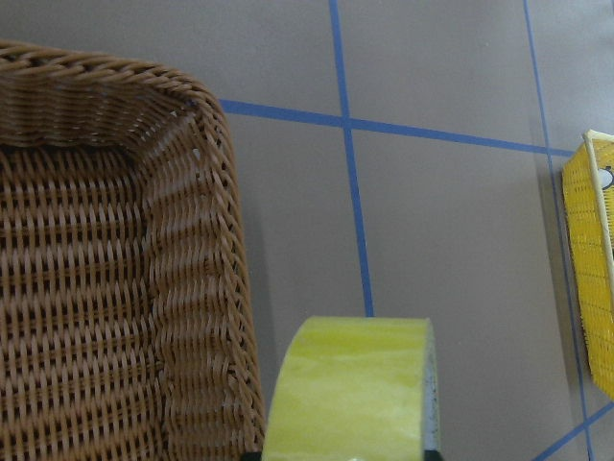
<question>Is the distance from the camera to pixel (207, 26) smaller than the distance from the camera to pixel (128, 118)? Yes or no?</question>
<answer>no</answer>
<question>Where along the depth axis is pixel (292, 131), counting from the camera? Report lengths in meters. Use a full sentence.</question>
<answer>The camera sees pixel (292, 131) at a depth of 0.379 metres.</answer>
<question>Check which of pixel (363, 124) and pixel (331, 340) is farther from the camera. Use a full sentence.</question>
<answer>Of the two, pixel (363, 124) and pixel (331, 340), the farther is pixel (363, 124).</answer>
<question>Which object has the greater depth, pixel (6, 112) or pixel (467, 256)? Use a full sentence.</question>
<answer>Comparing pixel (6, 112) with pixel (467, 256), the object at greater depth is pixel (467, 256).</answer>
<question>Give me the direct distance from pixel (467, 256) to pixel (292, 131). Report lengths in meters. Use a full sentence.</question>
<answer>A straight line from pixel (467, 256) to pixel (292, 131) would be 0.259 metres long.</answer>
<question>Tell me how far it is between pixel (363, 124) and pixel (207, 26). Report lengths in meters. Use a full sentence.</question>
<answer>The Euclidean distance from pixel (363, 124) to pixel (207, 26) measures 0.167 metres.</answer>
